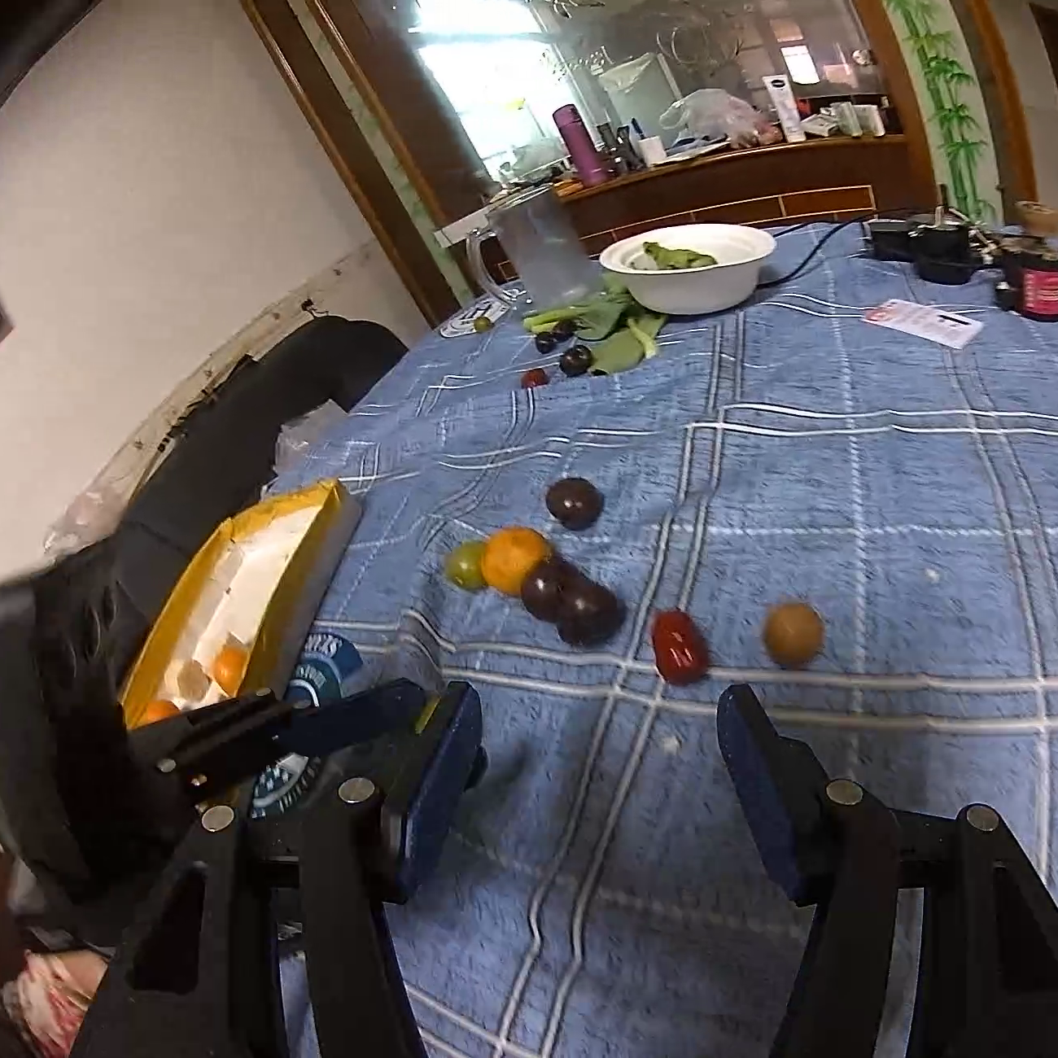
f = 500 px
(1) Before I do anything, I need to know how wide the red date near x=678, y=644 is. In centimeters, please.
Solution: Probably around 1.8 centimeters.
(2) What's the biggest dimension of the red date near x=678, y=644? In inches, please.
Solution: Around 1.1 inches long.
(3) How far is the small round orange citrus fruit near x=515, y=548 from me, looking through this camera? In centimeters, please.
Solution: It's roughly 22.4 centimeters from the lens.
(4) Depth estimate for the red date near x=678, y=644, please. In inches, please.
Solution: Estimated at 6.7 inches.
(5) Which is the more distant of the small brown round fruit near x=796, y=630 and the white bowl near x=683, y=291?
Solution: The white bowl is the farther one.
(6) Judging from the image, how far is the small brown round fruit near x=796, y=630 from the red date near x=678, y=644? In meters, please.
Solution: roughly 0.041 meters
